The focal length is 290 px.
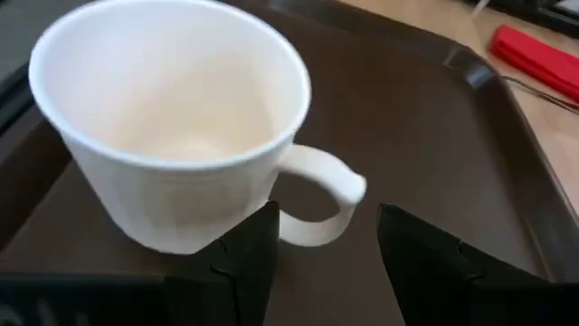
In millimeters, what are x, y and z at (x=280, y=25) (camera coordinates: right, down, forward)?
(-12, -148, 309)

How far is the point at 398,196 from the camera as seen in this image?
21.5cm

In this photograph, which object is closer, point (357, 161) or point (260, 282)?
point (260, 282)

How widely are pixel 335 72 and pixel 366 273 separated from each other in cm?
19.1

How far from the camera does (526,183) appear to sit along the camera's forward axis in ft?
0.815

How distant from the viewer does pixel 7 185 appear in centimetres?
13.5

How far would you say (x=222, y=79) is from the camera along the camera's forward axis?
0.142 metres

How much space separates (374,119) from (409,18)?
0.240 m

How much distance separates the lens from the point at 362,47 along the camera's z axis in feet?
1.067

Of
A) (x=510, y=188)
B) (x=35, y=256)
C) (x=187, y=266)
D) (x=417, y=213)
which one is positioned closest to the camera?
(x=187, y=266)

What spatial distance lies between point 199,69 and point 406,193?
166 millimetres

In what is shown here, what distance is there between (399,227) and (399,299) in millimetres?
22

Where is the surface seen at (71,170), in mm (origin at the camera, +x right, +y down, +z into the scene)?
(-124, 3, 162)

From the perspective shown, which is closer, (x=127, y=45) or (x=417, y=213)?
(x=127, y=45)

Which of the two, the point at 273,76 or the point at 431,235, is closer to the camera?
the point at 431,235

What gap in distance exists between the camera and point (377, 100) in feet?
0.910

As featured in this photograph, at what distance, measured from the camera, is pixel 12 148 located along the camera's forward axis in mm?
141

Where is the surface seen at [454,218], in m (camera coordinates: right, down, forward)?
(0.120, 0.039, 0.216)

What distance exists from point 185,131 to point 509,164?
27.9 centimetres

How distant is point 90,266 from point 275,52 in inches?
5.23

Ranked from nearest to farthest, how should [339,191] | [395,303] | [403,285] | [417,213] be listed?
1. [403,285]
2. [339,191]
3. [395,303]
4. [417,213]

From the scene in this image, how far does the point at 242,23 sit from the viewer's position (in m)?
0.123

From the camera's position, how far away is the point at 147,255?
0.149 m
